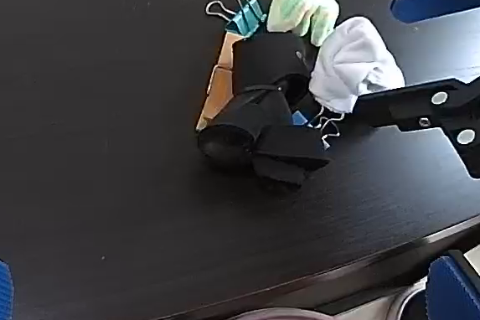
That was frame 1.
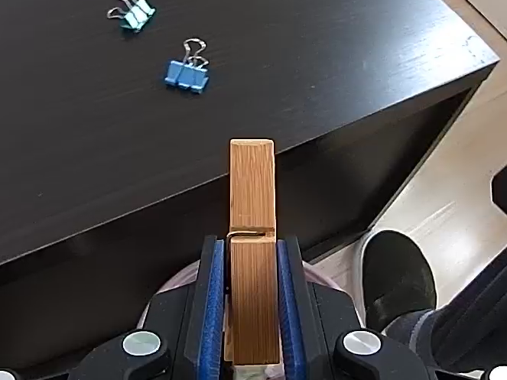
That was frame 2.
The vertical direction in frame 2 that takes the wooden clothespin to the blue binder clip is up.
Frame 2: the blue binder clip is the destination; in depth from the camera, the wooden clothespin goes farther
